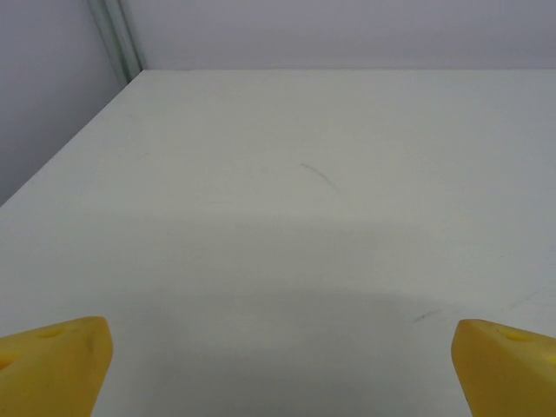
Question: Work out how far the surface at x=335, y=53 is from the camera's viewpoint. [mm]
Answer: 432 millimetres

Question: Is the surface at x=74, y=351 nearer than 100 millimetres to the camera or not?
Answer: Yes

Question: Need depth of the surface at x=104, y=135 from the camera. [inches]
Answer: 12.8 inches

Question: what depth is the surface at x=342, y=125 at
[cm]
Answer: 31.3 centimetres

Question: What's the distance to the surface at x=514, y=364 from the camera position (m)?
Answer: 0.069 metres

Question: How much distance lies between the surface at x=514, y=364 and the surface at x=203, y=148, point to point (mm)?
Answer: 268 millimetres

